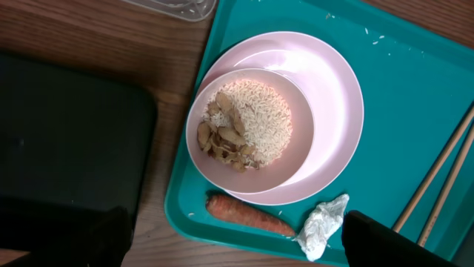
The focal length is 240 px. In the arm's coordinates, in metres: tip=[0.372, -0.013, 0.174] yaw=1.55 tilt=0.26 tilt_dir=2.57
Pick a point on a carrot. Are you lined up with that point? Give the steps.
Carrot: at (226, 208)
Where the gripper would land: (216, 134)
Gap right in the picture ≈ 0.011 m
Gap up in the picture ≈ -0.085 m
Picture right, in the arm's axes = (cos(yaw), sin(yaw)) = (cos(1.55), sin(1.55)) = (0.021, 1.000)
Picture up, in the arm's axes = (-sin(yaw), cos(yaw)) = (-1.000, 0.021)
Move = gap right × picture right + gap up × picture up = 0.011 × (0.021, 1.000) + (-0.085) × (-1.000, 0.021) = (0.085, 0.009) m
New position = tip + move = (0.372, -0.013) + (0.085, 0.009) = (0.457, -0.004) m
Length of the move = √(0.085² + 0.009²) = 0.085 m
Lined up (within 0.02 m)? 0.085 ≥ 0.02, so no
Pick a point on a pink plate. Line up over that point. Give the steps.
Pink plate: at (290, 53)
Where the gripper would land: (216, 134)
Gap right in the picture ≈ 0.080 m
Gap up in the picture ≈ 0.080 m
Picture right, in the arm's axes = (cos(yaw), sin(yaw)) = (cos(1.55), sin(1.55)) = (0.021, 1.000)
Picture up, in the arm's axes = (-sin(yaw), cos(yaw)) = (-1.000, 0.021)
Move = gap right × picture right + gap up × picture up = 0.080 × (0.021, 1.000) + 0.080 × (-1.000, 0.021) = (-0.078, 0.082) m
New position = tip + move = (0.372, -0.013) + (-0.078, 0.082) = (0.294, 0.069) m
Length of the move = √((-0.078)² + 0.082²) = 0.113 m
Lined up before the move (within 0.02 m)? 0.113 ≥ 0.02, so no
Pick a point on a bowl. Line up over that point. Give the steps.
Bowl: at (257, 181)
Where the gripper would land: (216, 134)
Gap right in the picture ≈ 0.042 m
Gap up in the picture ≈ -0.050 m
Picture right, in the arm's axes = (cos(yaw), sin(yaw)) = (cos(1.55), sin(1.55)) = (0.021, 1.000)
Picture up, in the arm's axes = (-sin(yaw), cos(yaw)) = (-1.000, 0.021)
Move = gap right × picture right + gap up × picture up = 0.042 × (0.021, 1.000) + (-0.050) × (-1.000, 0.021) = (0.051, 0.041) m
New position = tip + move = (0.372, -0.013) + (0.051, 0.041) = (0.423, 0.028) m
Length of the move = √(0.051² + 0.041²) = 0.065 m
Lined up before the move (within 0.02 m)? 0.065 ≥ 0.02, so no
